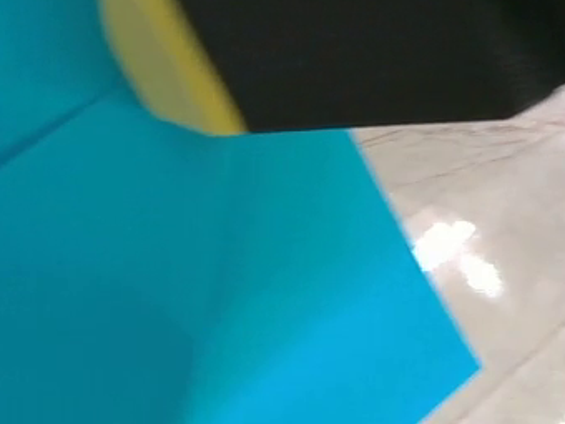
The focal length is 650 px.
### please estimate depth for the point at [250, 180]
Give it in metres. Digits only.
0.126

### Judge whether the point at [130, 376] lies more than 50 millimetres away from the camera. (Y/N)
Y

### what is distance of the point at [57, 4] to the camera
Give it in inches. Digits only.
4.4

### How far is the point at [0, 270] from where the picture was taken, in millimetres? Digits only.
114

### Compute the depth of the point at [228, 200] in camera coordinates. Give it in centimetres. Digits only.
12.5

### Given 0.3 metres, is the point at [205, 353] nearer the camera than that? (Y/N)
Y

